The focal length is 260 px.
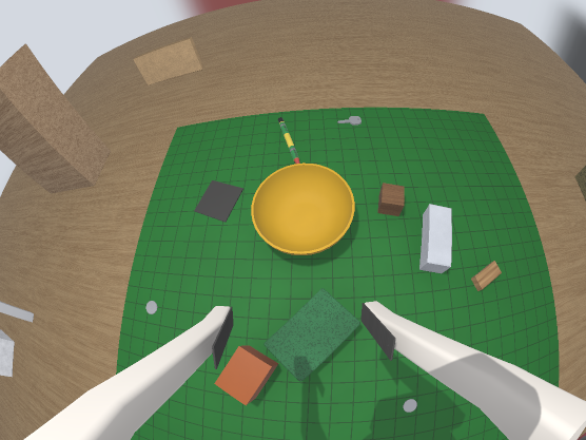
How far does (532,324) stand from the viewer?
246 mm

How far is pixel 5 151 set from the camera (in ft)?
3.374

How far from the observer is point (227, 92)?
69.89 inches

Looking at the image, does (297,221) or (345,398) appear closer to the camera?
(345,398)

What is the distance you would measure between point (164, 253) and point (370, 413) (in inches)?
15.03

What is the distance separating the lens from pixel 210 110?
1693 millimetres

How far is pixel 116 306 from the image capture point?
1.087 meters

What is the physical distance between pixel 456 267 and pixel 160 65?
2.727 meters

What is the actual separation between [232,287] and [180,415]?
0.210 metres

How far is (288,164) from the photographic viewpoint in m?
0.428

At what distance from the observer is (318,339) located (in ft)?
0.887

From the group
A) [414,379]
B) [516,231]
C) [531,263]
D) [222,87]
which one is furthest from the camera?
[222,87]

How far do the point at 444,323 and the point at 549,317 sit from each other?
0.717ft

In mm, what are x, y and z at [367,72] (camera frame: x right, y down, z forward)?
(591, -1139, 1697)

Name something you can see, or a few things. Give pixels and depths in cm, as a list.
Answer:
- cube (391,199): 33.6 cm
- tile (218,201): 40.8 cm
- bowl (303,209): 38.0 cm
- coin (410,405): 23.8 cm
- sponge (312,335): 27.3 cm
- block (246,374): 24.8 cm

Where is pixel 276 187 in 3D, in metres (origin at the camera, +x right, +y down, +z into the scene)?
(-0.024, -0.049, 0.378)

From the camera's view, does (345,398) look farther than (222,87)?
No

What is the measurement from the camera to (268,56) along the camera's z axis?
6.500ft
